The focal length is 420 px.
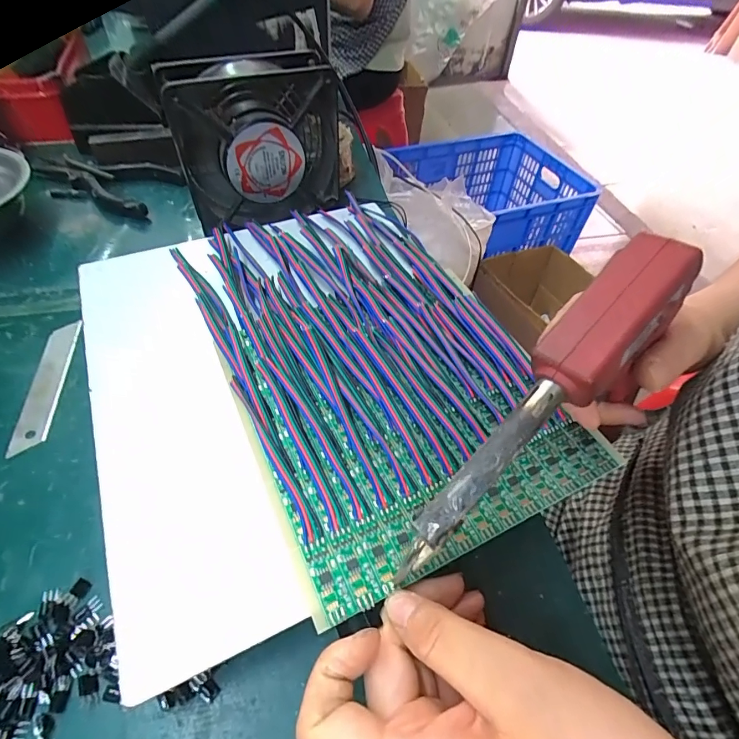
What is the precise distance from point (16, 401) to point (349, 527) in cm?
22.0

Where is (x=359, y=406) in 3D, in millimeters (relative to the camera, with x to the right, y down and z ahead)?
(-5, 19, 222)

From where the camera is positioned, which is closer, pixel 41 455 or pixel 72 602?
pixel 72 602

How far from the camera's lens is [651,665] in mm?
223

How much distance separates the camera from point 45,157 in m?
0.407

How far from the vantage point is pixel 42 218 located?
363mm

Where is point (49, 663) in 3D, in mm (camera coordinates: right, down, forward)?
(-133, 122, 175)

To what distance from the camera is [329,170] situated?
35.8 cm

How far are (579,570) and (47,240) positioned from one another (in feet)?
1.567

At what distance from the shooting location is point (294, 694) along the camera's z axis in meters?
0.176

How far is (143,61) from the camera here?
397 millimetres

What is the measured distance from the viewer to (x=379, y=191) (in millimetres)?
421

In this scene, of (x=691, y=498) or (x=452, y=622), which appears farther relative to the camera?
(x=691, y=498)

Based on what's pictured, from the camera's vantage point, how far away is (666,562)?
0.239 m

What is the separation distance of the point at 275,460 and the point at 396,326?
103 mm

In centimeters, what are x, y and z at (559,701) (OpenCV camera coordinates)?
(5.4, 9.4, 12.0)

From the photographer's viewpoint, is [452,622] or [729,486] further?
[729,486]

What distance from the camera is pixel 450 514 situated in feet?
0.522

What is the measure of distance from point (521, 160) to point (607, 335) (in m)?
1.483

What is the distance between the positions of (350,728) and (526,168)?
1.584 meters

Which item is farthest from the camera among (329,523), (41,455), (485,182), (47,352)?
(485,182)

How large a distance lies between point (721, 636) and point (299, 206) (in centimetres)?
37.1

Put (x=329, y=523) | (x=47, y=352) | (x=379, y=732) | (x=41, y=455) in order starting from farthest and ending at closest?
(x=47, y=352) → (x=41, y=455) → (x=329, y=523) → (x=379, y=732)
